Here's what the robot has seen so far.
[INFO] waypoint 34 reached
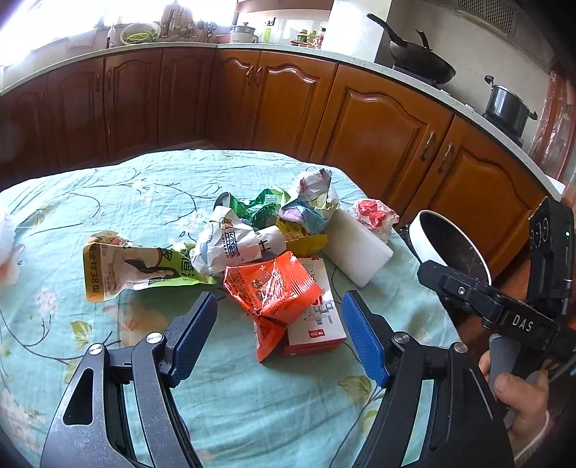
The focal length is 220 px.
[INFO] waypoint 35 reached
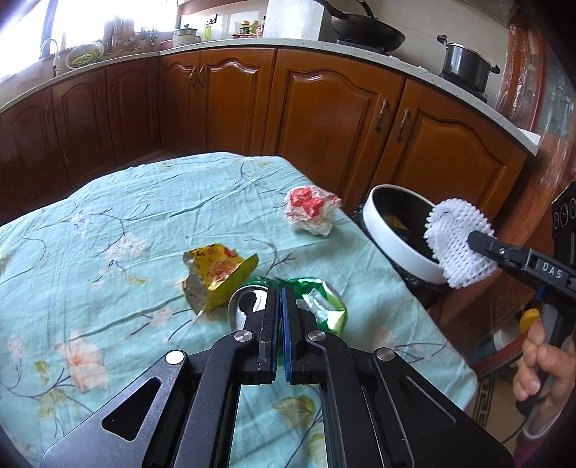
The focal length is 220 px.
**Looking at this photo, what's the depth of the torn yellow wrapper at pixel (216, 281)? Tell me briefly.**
It's roughly 6.6 inches from the lens.

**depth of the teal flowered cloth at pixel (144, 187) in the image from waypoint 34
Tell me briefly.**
About 10.9 inches from the camera.

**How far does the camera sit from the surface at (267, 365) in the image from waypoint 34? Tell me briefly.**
Somewhere near 6.0 inches.

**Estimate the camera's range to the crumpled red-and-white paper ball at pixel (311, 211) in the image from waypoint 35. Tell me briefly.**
9.9 inches, roughly.

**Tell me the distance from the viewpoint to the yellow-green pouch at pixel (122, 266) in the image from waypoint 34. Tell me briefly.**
Close to 5.9 inches.

